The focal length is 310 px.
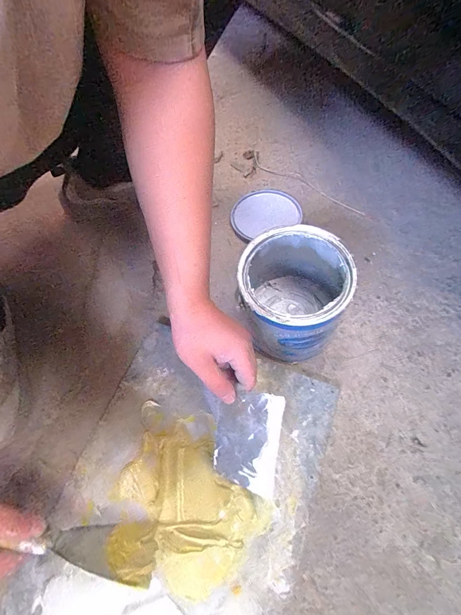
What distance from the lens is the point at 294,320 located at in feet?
1.257

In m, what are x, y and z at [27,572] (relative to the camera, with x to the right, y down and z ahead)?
(-0.255, 0.333, 0.387)

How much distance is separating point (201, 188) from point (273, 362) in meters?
0.295

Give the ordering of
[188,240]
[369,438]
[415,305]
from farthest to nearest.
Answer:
[415,305], [369,438], [188,240]

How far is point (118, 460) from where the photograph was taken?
43.9 cm

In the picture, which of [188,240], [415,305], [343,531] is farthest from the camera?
[415,305]

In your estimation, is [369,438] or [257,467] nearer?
[257,467]

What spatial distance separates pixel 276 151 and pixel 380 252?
1.219 feet

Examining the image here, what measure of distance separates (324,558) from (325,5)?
86.8cm

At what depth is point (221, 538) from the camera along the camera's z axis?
38.7 cm

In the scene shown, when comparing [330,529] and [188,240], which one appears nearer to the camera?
[188,240]

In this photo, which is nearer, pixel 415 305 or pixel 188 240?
pixel 188 240

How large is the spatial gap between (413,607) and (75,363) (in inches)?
22.09

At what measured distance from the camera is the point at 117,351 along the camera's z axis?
20.68 inches

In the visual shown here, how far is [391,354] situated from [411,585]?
0.300 metres

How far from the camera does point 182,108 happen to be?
29.2 cm

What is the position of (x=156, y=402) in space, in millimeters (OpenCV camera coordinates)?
(-115, 146, 477)

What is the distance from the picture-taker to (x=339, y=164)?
29.42 inches

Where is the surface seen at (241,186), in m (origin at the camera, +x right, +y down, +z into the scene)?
(0.026, -0.280, 0.716)

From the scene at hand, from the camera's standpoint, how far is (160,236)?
0.330m

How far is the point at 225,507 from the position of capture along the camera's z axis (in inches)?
15.83

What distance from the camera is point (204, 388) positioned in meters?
0.479

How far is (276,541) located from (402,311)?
16.22 inches
